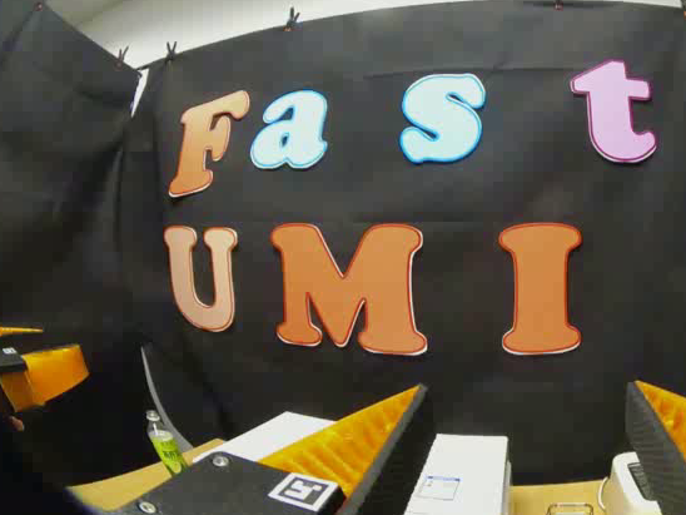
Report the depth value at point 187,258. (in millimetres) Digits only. 1039
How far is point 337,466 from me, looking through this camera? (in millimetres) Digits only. 114
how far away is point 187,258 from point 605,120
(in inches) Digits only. 42.9
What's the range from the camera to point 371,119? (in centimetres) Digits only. 83.6
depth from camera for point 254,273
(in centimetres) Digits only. 93.9
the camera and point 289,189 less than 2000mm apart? Yes
